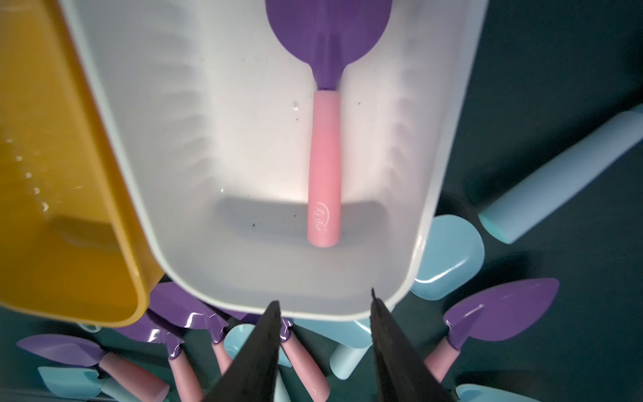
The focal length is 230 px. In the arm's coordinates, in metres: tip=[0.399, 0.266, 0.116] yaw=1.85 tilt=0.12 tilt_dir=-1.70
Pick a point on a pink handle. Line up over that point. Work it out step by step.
Pink handle: at (325, 167)
Spot straight below the gripper: (334, 222)
Error right in the picture ≈ -0.007 m
Error up in the picture ≈ 0.036 m
Picture right, in the arm's axes = (cos(yaw), sin(yaw)) = (cos(1.85), sin(1.85)) = (-0.276, 0.961)
Picture up, in the arm's axes = (-sin(yaw), cos(yaw)) = (-0.961, -0.276)
Move = error right × picture right + error up × picture up = -0.007 × (-0.276, 0.961) + 0.036 × (-0.961, -0.276) = (-0.033, -0.017) m
New position = tip + move = (0.399, 0.266) + (-0.033, -0.017) = (0.366, 0.249) m
Length of the move = √((-0.033)² + (-0.017)²) = 0.037 m
Lined up already (within 0.02 m)? 0.037 ≥ 0.02, so no
